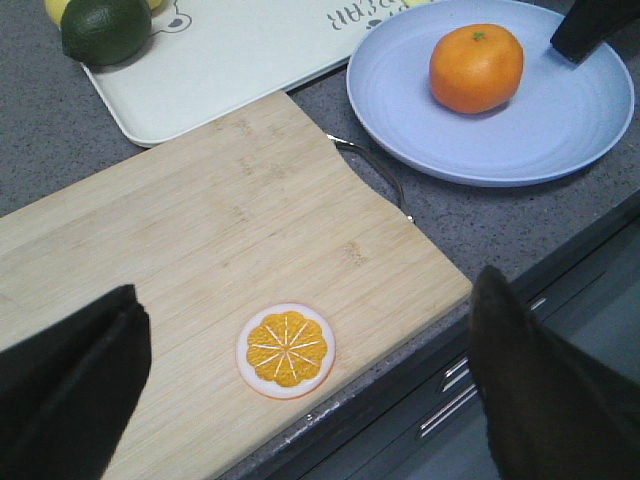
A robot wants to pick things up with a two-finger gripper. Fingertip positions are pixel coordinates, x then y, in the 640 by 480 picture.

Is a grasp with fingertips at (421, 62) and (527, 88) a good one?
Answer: Yes

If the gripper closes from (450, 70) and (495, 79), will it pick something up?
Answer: No

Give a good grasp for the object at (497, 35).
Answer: [[419, 64], [531, 82]]

